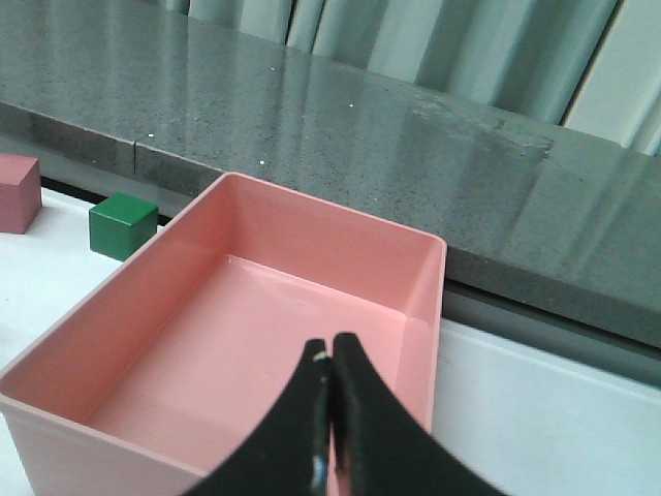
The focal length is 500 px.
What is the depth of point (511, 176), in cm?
71.5
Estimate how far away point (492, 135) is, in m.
0.848
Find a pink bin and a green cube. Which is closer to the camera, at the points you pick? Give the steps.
Pink bin: pixel (152, 379), depth ~ 40.6 cm
Green cube: pixel (122, 221), depth ~ 50.1 cm
Depths: 40.6 < 50.1
Closer: pink bin
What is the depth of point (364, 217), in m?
0.507
